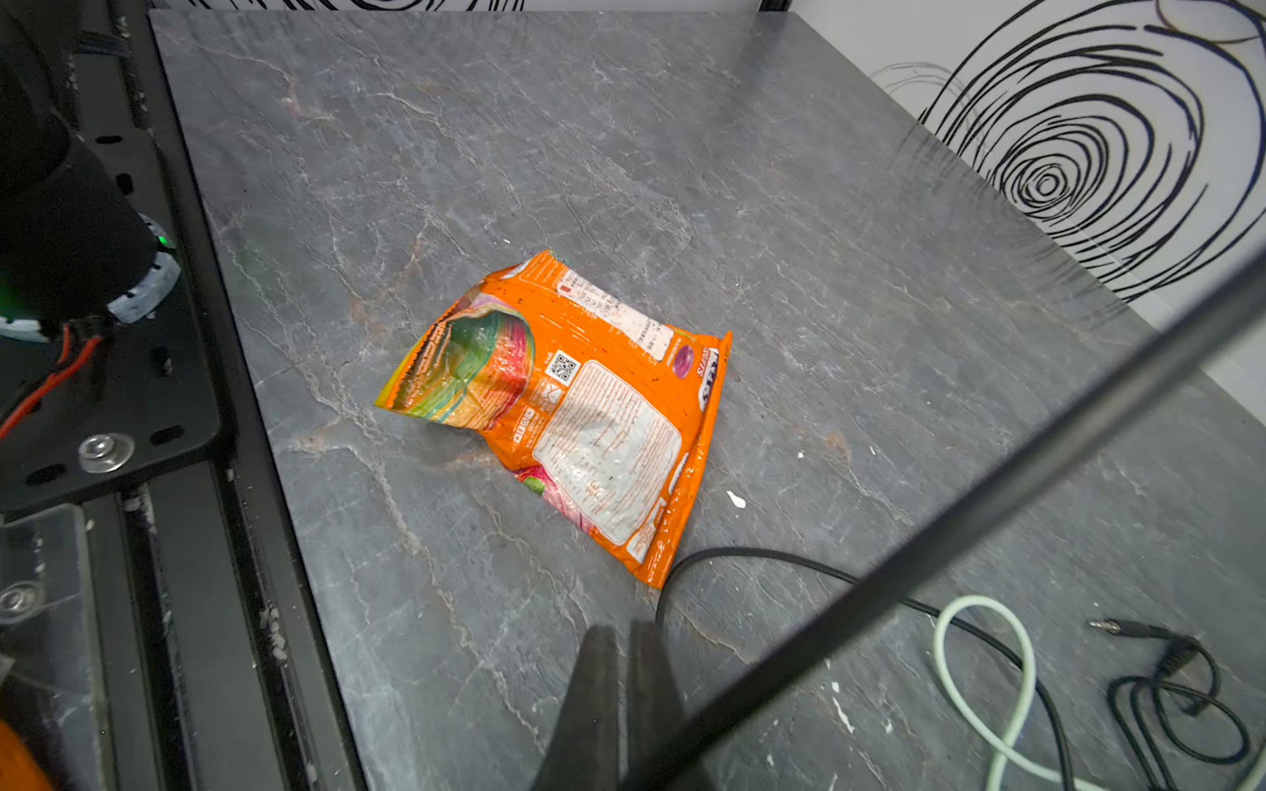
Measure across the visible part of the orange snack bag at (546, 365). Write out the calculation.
True size: about 13.8 cm
Edge pixels: (455, 304), (703, 469)
Apparent size = sqrt((703 - 455)^2 + (469 - 304)^2) = 298 px
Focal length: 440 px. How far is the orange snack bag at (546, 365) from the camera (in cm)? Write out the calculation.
Depth = focal length * true size / apparent size = 440 * 13.8 / 298 = 20.4 cm
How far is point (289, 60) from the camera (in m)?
0.321
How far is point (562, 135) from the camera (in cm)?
35.6
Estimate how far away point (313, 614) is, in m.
0.173
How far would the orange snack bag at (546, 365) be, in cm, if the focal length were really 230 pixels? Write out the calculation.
Depth = focal length * true size / apparent size = 230 * 13.8 / 298 = 10.7 cm
